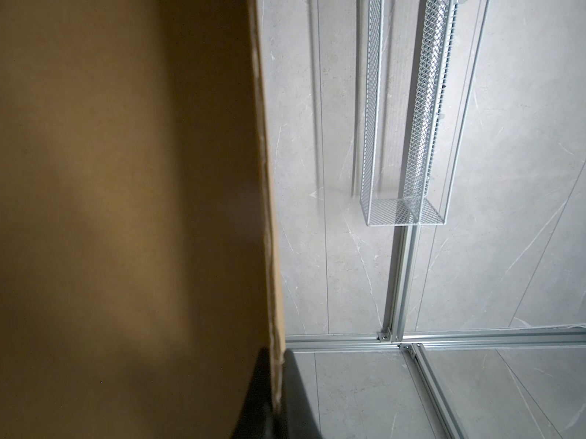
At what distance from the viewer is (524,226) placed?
591 mm

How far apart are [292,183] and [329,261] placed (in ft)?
0.711

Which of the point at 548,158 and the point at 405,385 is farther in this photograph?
the point at 405,385

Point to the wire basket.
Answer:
(398, 212)

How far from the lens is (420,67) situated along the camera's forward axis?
42.4 cm

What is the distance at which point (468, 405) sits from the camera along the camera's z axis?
2.001 ft

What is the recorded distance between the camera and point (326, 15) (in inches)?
16.21

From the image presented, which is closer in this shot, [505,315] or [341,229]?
[341,229]

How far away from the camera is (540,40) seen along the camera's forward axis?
43.4 cm

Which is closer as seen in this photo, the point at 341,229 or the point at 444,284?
the point at 341,229

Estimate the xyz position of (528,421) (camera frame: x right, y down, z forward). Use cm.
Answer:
(52.3, 42.3, 58.3)

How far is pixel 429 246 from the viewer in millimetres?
610

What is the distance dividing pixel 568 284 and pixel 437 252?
35.8cm

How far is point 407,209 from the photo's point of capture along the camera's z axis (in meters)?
0.505

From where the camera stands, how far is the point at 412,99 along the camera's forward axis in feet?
1.506

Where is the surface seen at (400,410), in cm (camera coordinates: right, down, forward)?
(25.8, 43.4, 61.1)

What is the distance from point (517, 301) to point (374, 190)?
0.519 meters

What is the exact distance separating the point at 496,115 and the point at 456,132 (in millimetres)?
71
